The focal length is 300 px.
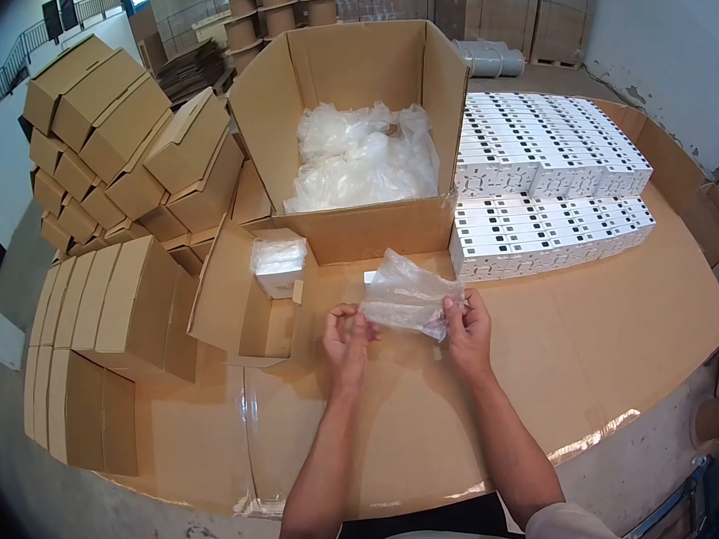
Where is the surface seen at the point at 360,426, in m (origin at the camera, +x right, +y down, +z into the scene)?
(-0.004, 0.244, 0.422)

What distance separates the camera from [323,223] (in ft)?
1.59

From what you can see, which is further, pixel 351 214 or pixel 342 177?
pixel 342 177

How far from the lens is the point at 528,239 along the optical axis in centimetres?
47.0

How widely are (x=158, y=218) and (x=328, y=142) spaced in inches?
15.51

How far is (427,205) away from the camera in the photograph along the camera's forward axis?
1.529ft

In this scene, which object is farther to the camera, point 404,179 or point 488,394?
point 404,179

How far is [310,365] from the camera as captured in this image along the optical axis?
48.3cm

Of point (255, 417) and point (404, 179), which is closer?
point (255, 417)

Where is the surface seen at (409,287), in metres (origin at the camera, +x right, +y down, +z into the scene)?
(0.069, 0.025, 0.409)

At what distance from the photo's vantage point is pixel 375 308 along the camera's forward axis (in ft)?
1.36

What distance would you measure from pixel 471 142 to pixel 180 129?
0.53 metres

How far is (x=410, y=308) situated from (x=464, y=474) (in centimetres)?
28.3

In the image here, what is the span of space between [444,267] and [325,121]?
370 millimetres

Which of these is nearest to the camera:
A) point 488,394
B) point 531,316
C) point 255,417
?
point 488,394

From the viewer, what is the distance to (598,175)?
0.46m

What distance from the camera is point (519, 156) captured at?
46.6 centimetres

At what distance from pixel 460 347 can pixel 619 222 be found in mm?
474

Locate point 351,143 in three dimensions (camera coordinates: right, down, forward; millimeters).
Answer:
(-22, -261, 586)

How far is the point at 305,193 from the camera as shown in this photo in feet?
1.83

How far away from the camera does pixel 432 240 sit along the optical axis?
0.54 metres

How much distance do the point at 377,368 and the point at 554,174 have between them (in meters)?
0.48

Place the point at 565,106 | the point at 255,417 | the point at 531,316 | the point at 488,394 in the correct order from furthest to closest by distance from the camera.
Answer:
the point at 565,106
the point at 531,316
the point at 255,417
the point at 488,394
